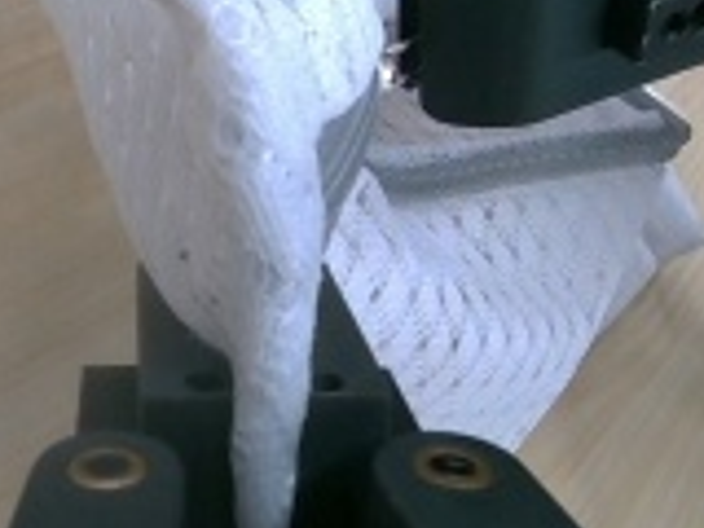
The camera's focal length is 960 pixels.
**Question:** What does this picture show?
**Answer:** A dark gripper is holding up part of a white, perforated-looking fabric item with grey trim above a light wood-grain surface.

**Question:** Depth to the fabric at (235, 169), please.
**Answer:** Estimated at 82 mm.

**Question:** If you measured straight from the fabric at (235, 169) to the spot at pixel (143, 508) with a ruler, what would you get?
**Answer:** roughly 31 mm

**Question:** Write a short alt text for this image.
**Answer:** White textured fabric with a grey edge band held by a dark robotic gripper over a wood-look surface.

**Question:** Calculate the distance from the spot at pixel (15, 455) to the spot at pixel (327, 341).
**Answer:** It comes to 67 mm.

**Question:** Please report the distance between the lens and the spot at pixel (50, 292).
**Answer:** It's about 143 mm away.

